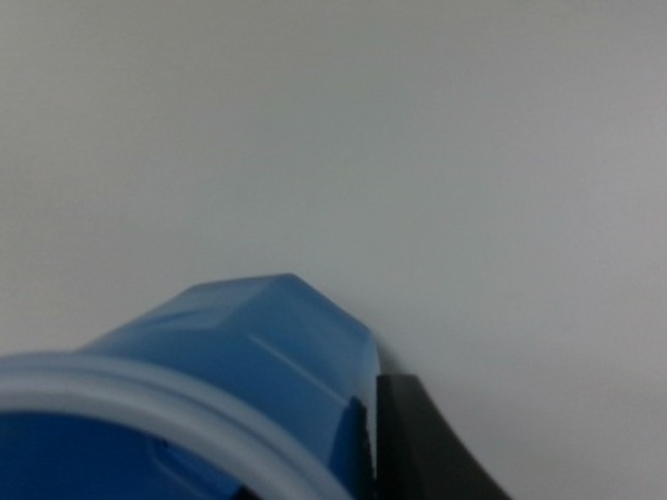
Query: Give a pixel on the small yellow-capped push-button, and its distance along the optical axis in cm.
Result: not in the image
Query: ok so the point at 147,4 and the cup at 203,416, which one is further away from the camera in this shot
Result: the point at 147,4
